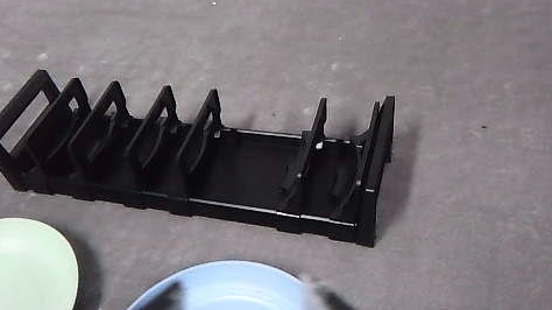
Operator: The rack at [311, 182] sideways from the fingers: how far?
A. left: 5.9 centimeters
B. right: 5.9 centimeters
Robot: B. right: 5.9 centimeters
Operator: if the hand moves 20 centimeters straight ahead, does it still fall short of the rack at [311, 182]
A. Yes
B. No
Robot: A. Yes
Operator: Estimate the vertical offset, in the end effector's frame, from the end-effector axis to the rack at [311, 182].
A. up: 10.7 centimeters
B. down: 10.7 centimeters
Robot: B. down: 10.7 centimeters
